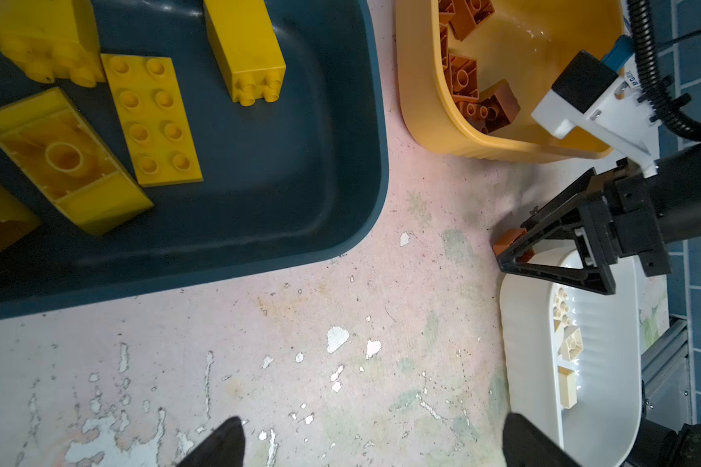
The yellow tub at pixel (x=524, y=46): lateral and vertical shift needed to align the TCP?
Right by 6.7 in; up by 6.0 in
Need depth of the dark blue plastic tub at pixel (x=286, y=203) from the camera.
7.8 in
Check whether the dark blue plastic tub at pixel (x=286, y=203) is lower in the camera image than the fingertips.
No
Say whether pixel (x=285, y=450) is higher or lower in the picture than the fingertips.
Lower
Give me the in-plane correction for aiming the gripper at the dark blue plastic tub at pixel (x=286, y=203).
Left by 2.4 in; up by 1.4 in
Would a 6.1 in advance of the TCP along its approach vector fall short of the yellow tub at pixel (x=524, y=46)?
Yes
